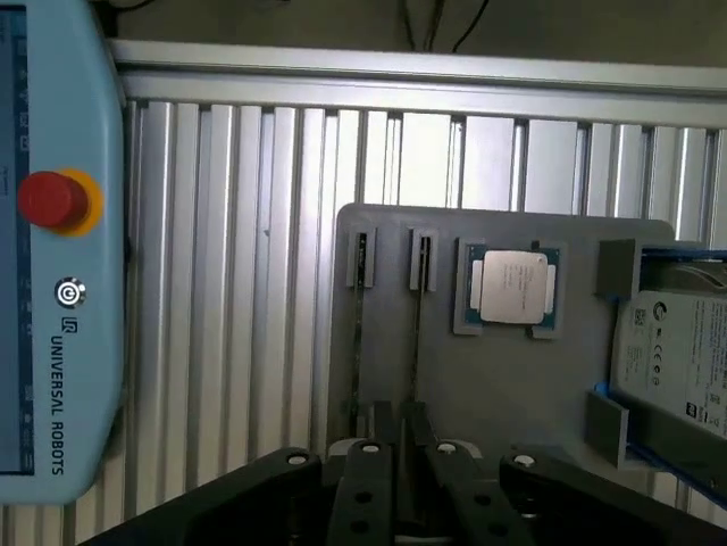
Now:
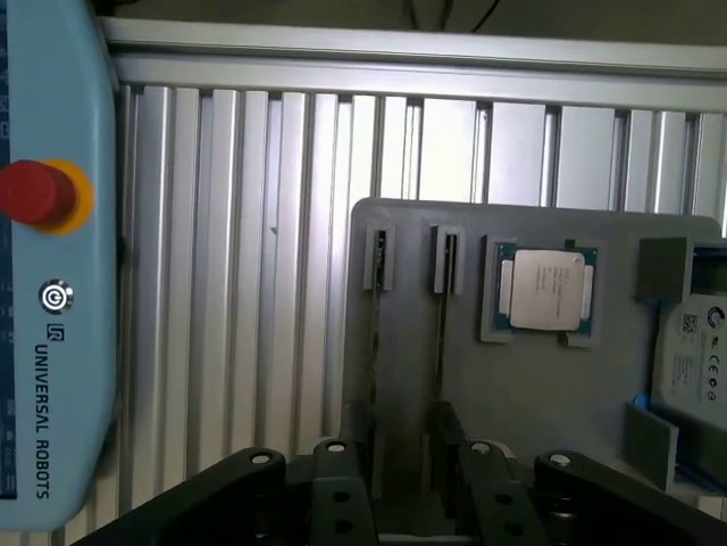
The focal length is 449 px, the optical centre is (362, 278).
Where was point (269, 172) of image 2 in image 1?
[262, 179]
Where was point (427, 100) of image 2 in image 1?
[406, 114]
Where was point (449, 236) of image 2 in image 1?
[423, 238]
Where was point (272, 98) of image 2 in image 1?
[265, 112]
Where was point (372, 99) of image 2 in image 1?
[356, 113]
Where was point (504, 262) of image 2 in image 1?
[475, 261]
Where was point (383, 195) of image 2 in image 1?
[366, 200]
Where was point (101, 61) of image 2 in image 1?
[110, 80]
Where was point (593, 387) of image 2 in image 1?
[558, 376]
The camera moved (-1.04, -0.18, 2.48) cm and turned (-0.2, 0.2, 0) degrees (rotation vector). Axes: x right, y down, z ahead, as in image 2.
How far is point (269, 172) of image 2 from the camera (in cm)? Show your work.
In image 1: (262, 179)
Lens distortion: small
With the camera's turn undone = (262, 179) rotated by (0.2, -0.2, 0) degrees = (260, 177)
Disparity in x = 260 − 269 = -9 px, too small to triangulate
Estimated depth ≈ 26.1 cm
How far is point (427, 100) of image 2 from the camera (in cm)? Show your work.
In image 1: (406, 114)
Lens distortion: small
With the camera's turn undone = (406, 114) rotated by (0.2, -0.2, 0) degrees = (404, 112)
Disparity in x = 404 − 427 = -23 px
Pixels from centre = 404 − 362 = 42 px
Depth = (focal length × move right − pixels from centre × move ahead) / disparity = (449 × (-1.04) − 42 × 2.48) / (-23) = (-466.96 − 104.16) / (-23) = -571.12 / (-23) = 24.8 cm
